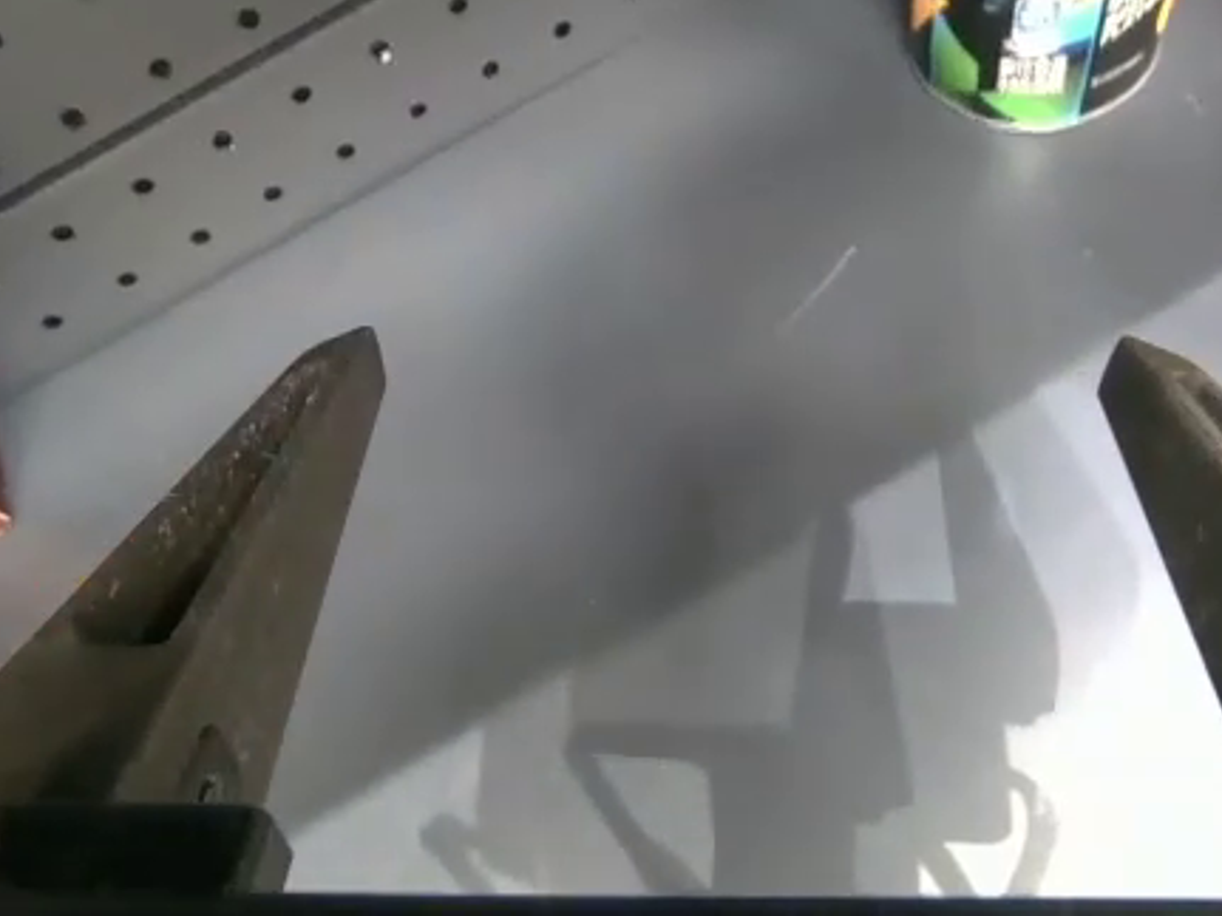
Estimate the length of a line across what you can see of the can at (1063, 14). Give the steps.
Actual span ≈ 6.0 cm
Opposite edges: (911, 14), (1169, 14)
Apparent span = 1169 − 911 = 258 px
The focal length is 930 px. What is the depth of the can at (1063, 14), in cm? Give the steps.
Distance from the camera = focal length × actual span / apparent span = 930 × 6.0 / 258 = 21.6 cm
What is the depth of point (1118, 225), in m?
0.221
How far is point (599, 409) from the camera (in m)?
0.220
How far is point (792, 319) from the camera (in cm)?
22.3
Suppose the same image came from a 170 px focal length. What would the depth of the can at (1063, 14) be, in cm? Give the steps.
Distance from the camera = focal length × actual span / apparent span = 170 × 6.0 / 258 = 4.0 cm
